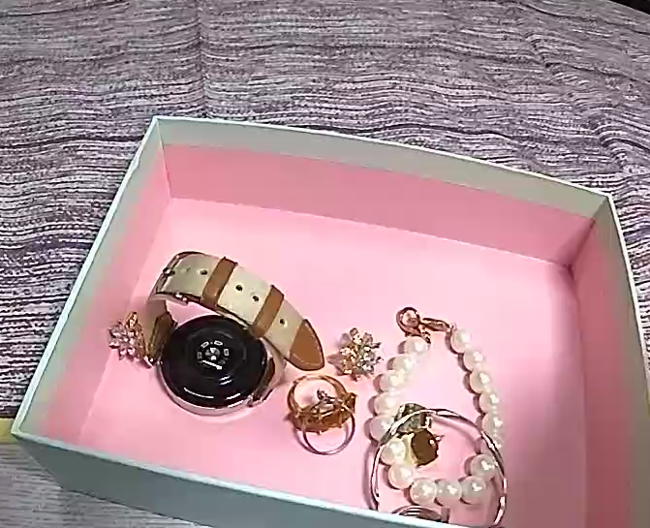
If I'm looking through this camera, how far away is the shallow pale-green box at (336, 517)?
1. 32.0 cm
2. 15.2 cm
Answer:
2
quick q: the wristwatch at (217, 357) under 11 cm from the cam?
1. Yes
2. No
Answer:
2
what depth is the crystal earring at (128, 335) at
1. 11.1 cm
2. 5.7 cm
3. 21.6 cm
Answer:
3
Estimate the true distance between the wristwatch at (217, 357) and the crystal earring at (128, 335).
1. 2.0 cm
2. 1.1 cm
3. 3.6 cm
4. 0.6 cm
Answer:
3
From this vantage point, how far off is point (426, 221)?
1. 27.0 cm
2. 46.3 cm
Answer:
1
